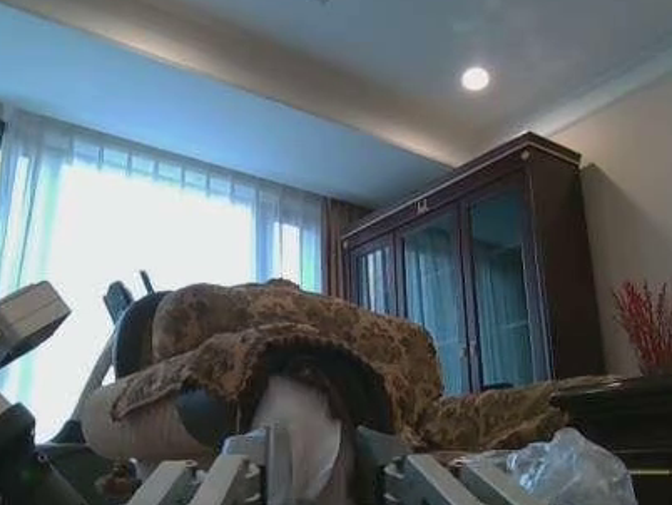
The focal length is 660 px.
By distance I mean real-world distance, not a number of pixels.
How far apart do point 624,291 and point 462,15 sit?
1.50 metres

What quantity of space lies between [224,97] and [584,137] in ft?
6.34

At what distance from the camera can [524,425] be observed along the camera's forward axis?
1673mm

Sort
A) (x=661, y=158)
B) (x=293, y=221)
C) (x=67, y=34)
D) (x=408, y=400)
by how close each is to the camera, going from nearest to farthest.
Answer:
(x=408, y=400)
(x=67, y=34)
(x=661, y=158)
(x=293, y=221)

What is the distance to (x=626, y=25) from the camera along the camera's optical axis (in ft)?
11.05

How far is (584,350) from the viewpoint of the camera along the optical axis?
319.4cm

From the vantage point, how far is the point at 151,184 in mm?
4044

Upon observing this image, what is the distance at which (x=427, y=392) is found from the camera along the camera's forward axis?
210.4cm

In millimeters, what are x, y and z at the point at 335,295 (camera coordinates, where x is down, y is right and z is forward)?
(293, -15, 4443)

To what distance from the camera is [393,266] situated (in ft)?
13.38

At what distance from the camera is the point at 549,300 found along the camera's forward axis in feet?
10.34

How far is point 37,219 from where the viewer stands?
3.57 m

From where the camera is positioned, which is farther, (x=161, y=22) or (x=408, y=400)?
(x=161, y=22)

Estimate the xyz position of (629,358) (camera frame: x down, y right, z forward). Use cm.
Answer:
(50.9, 138.6, 318.7)

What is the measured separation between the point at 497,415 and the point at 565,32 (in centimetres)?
231.3

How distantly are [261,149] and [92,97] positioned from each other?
1033mm

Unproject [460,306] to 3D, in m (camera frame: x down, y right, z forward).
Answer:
(0.296, 0.658, 3.563)

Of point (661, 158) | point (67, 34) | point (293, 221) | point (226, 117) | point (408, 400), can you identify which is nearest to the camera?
point (408, 400)

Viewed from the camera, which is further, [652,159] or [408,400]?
[652,159]

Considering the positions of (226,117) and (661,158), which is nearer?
(661,158)

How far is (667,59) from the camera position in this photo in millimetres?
3368

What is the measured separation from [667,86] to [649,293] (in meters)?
1.06

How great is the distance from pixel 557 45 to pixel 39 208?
2900 mm
